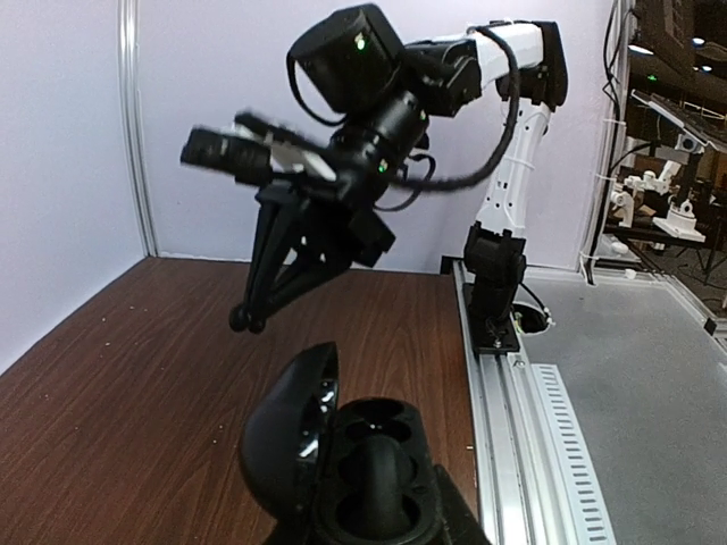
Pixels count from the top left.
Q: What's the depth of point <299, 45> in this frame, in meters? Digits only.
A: 0.225
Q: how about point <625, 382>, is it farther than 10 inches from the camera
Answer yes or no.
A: Yes.
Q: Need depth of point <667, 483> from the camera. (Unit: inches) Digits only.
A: 11.4
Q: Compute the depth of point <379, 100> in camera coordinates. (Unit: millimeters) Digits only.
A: 253
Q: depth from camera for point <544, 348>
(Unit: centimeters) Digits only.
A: 52.2
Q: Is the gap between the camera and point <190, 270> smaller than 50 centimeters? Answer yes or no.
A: No.
